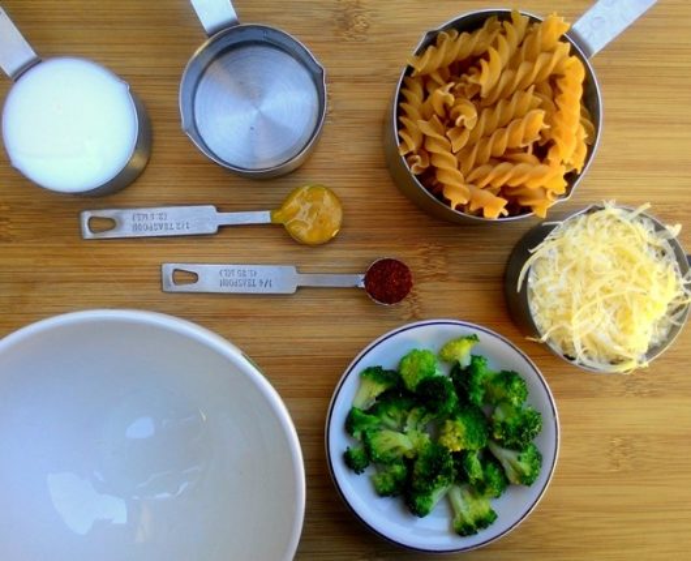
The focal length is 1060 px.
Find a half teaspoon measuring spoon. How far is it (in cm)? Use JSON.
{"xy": [200, 219], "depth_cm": 46.3}
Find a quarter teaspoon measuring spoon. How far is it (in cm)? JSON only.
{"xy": [286, 278], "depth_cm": 46.3}
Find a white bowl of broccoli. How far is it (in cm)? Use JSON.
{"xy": [441, 437], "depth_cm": 44.6}
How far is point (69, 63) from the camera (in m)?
0.452
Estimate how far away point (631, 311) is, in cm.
43.9
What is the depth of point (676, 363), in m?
0.478
